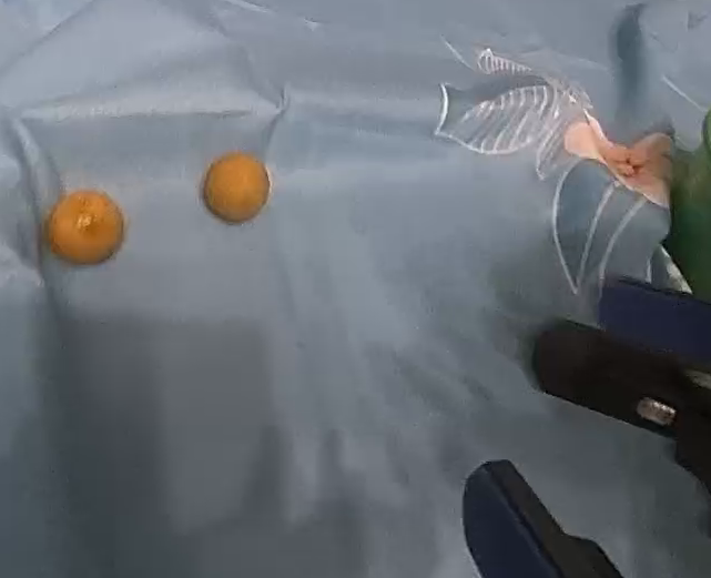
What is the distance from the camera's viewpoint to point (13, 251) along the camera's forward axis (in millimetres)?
180

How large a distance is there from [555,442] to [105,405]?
0.17 m

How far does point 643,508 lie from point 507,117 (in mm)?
197

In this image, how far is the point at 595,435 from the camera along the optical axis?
0.865 feet

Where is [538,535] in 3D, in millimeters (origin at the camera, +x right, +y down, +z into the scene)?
(28, 36, 94)

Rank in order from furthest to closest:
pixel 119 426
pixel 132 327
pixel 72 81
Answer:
1. pixel 72 81
2. pixel 132 327
3. pixel 119 426

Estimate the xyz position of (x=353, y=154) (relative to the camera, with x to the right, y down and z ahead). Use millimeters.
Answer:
(0, -58, 293)

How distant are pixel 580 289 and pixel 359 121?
0.426ft

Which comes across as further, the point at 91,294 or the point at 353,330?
the point at 353,330

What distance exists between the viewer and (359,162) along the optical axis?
0.30m

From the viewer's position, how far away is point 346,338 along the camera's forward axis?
25.0 cm

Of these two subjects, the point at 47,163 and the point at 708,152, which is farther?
the point at 708,152

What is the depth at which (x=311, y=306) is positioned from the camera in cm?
25.2

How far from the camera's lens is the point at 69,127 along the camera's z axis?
0.750ft

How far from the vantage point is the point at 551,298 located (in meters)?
0.30

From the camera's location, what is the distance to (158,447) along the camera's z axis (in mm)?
197

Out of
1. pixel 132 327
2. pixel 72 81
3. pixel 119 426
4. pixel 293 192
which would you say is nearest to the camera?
pixel 119 426

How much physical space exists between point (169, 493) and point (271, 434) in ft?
0.13

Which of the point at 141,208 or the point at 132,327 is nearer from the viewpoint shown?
the point at 132,327

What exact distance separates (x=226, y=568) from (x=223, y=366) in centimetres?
6.9

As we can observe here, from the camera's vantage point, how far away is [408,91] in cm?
30.8

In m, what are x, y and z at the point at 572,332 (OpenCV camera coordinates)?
(0.053, 0.010, 0.159)

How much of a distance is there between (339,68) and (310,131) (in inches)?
2.30
